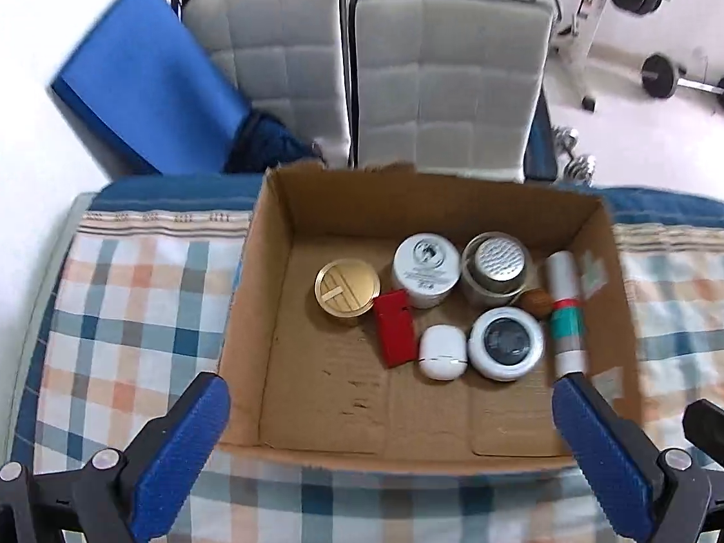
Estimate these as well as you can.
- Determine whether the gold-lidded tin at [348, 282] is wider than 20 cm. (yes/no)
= no
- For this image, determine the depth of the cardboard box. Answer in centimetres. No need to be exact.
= 36
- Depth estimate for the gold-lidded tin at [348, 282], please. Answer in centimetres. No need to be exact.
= 39
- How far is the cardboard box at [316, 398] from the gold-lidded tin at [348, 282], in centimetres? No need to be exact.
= 12
